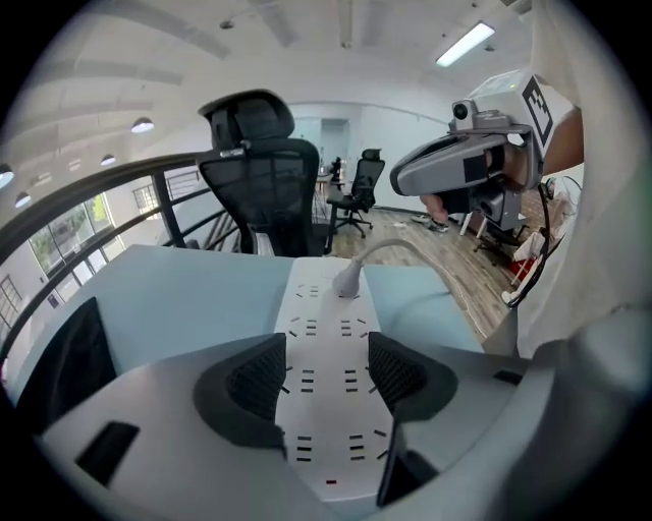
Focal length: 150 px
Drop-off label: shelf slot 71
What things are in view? power strip, plug, table, office chairs, railing, lights, handheld gripper
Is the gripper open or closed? The gripper is open, with its jaws on either side of the white strip.
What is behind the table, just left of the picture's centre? a black office chair
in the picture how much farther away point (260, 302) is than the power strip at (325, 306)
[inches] Roughly 1.3 inches
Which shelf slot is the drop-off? slot 71
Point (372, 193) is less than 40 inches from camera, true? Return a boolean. False
